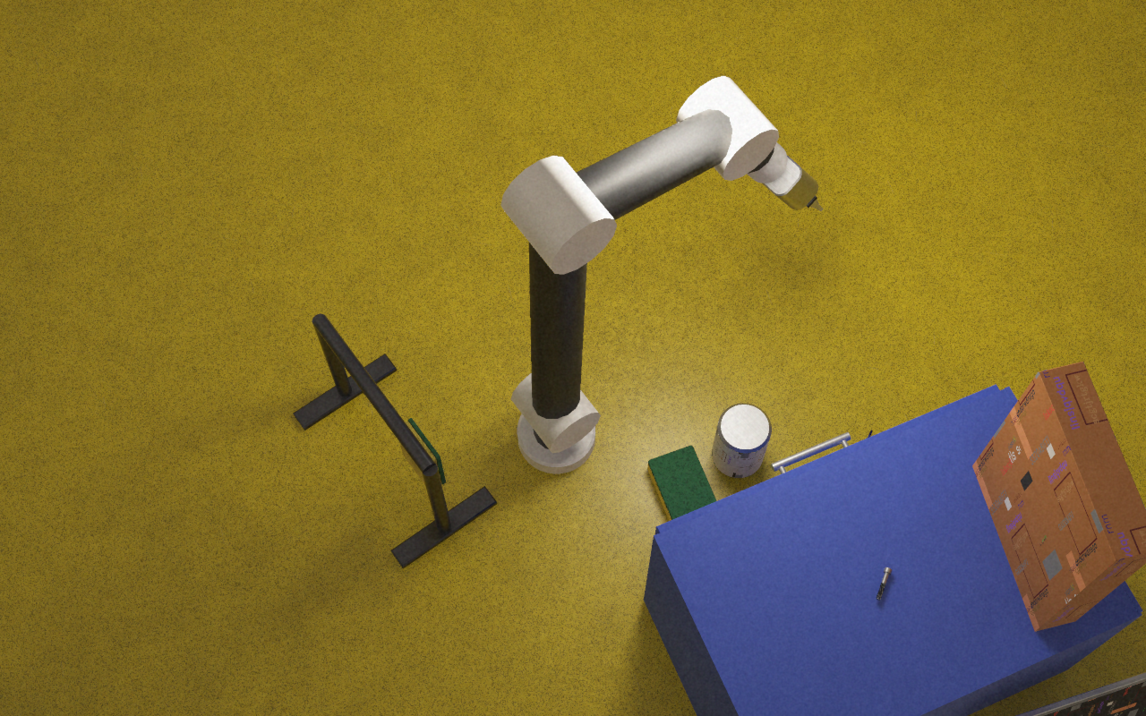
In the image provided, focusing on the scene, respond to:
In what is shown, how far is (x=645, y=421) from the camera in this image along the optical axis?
220.7cm

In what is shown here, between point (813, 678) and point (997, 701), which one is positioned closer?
point (813, 678)

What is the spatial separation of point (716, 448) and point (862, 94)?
680 millimetres

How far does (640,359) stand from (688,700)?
1.651 ft

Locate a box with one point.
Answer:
[1063, 498]

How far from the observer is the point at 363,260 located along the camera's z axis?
2314mm

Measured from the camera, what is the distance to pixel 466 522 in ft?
7.00

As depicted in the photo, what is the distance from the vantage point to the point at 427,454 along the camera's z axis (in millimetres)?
1918

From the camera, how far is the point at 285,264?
7.585 feet

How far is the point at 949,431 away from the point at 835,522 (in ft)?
0.62

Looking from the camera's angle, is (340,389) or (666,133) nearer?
(666,133)

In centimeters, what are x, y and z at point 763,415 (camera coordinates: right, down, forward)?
(26.1, 7.9, 209.2)

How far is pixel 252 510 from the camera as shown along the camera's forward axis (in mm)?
2153

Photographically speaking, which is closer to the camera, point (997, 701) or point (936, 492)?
point (936, 492)

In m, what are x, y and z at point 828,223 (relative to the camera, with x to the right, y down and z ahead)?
(0.392, -0.207, 2.339)

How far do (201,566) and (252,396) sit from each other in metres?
0.26

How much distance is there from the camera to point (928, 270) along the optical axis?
2.31m

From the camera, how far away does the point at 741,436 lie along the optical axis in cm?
208.0
